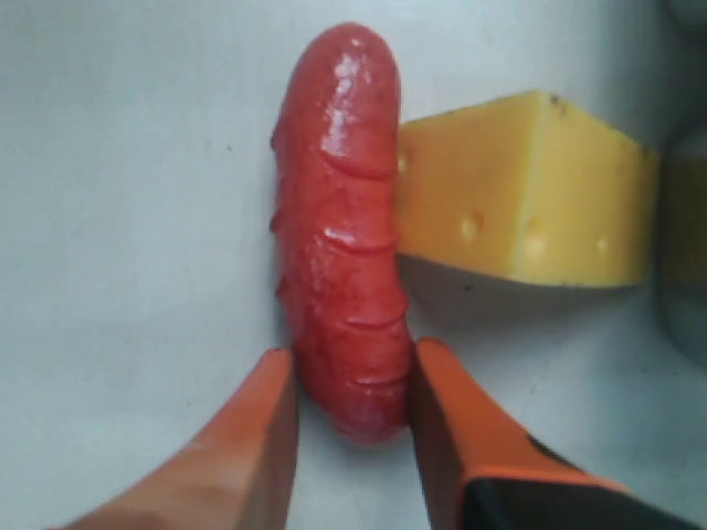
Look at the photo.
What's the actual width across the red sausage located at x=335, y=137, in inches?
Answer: 1.0 in
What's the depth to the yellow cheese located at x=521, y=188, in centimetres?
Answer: 9.7 cm
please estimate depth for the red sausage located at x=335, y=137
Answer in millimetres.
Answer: 107 mm
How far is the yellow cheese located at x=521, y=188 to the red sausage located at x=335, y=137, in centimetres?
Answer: 3.7 cm
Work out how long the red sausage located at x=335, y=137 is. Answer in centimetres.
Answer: 8.5 cm
